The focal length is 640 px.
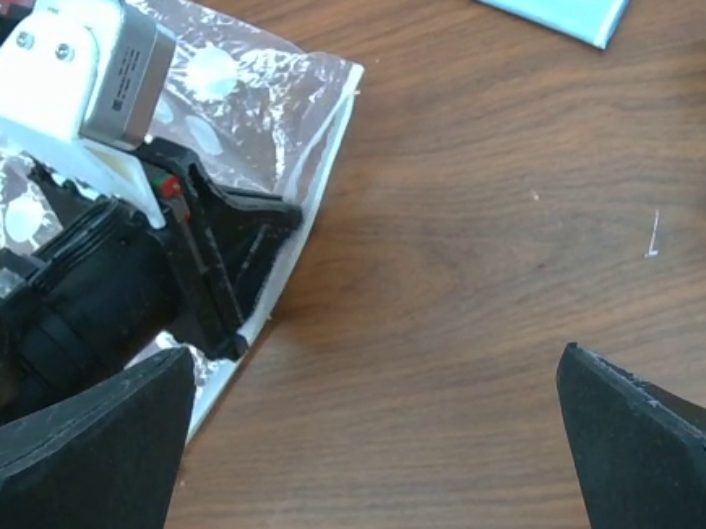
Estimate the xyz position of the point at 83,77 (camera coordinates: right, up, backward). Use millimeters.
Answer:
(-81, 56, -197)

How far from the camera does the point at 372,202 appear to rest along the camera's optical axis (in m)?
0.362

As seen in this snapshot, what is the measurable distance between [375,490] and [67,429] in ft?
0.881

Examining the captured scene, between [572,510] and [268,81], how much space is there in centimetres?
27.6

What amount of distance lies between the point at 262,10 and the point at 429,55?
116 millimetres

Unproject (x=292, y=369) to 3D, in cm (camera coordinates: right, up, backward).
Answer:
(-3.4, -6.0, -36.4)

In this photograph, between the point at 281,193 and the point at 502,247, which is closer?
the point at 502,247

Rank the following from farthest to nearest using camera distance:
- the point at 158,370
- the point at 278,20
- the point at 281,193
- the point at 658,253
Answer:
the point at 278,20 → the point at 281,193 → the point at 658,253 → the point at 158,370

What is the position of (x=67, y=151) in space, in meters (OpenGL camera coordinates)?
(-0.093, 0.037, -0.211)

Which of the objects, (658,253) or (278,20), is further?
(278,20)

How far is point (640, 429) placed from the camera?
0.330 ft

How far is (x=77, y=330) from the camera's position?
0.756 feet

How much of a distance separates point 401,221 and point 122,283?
0.532 ft

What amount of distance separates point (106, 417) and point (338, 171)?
28.2 centimetres

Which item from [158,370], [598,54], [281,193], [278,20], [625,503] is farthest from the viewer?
[278,20]

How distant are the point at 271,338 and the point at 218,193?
12.4cm

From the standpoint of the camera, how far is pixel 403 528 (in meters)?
0.330

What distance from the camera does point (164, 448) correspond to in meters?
0.129

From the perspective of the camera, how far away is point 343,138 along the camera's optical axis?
373 mm

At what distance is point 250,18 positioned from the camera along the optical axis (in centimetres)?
40.7

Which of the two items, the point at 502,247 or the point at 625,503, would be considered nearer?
the point at 625,503

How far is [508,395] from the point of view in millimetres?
322

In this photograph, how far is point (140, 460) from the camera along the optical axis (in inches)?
4.56
